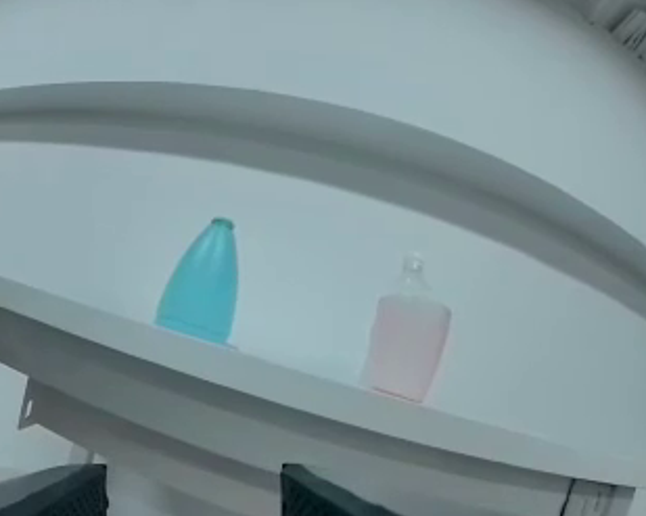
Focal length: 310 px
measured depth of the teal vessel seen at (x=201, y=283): 29.5 cm.
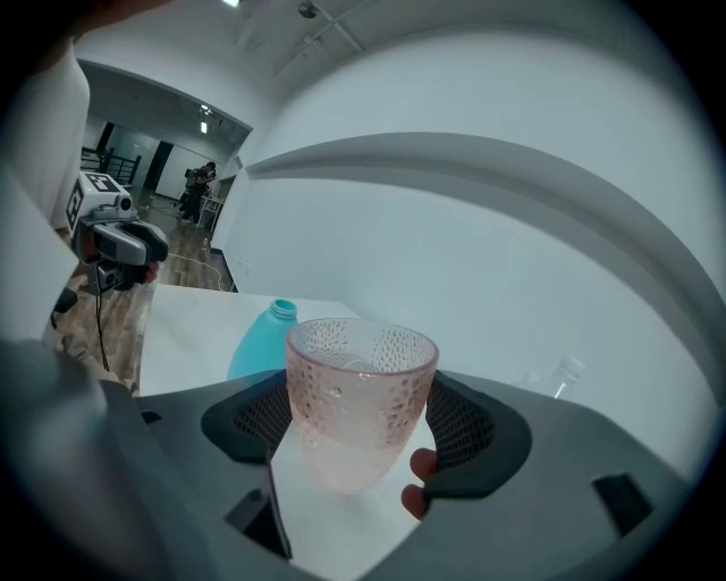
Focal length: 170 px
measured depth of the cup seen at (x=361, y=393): 5.4 cm.
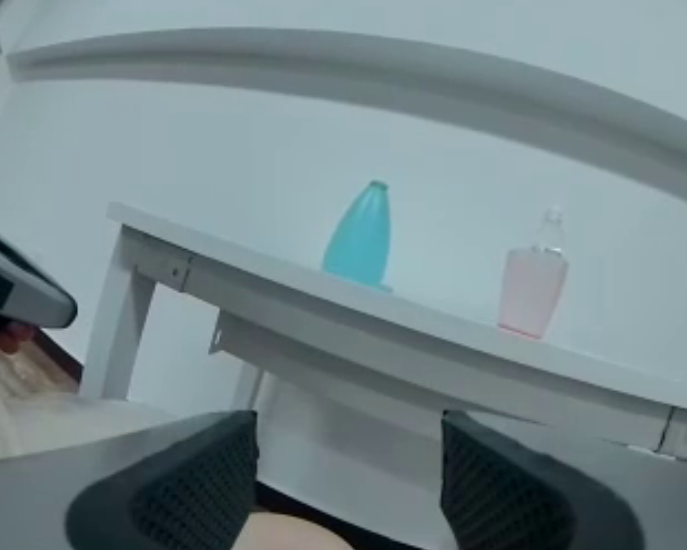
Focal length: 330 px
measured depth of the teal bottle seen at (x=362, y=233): 41.4 cm.
